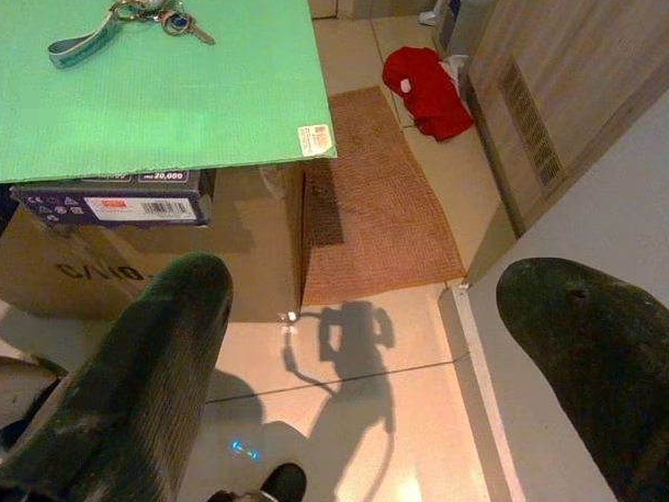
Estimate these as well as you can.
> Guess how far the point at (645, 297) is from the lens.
It's roughly 2.9 inches from the lens.
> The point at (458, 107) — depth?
It's 38.0 inches away.
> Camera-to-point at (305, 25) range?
The point at (305, 25) sits about 15.4 inches away.
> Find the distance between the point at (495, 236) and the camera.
About 35.1 inches from the camera.
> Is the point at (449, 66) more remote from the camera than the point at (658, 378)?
Yep.
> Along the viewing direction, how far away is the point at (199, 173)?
Its depth is about 12.8 inches.
